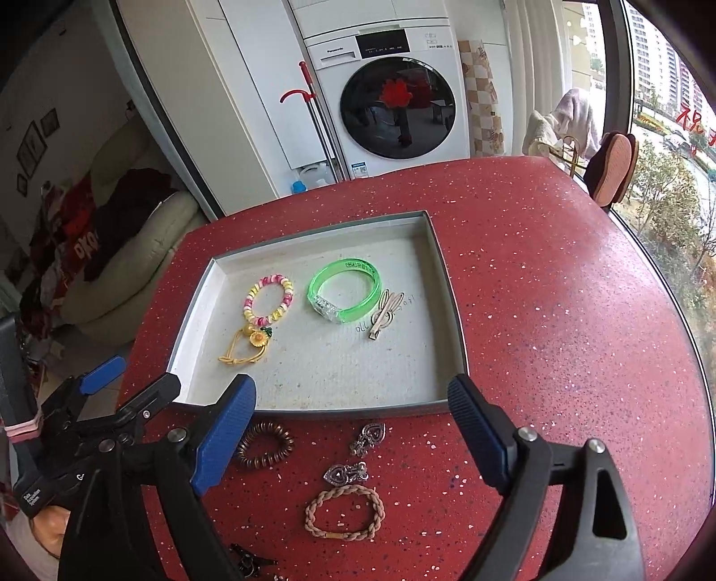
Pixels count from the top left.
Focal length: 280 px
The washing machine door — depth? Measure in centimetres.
91.4 cm
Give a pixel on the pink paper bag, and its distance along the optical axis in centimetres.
The camera can't see the pink paper bag from here.
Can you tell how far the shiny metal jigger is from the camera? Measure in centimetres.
I don't see the shiny metal jigger anywhere in the frame.
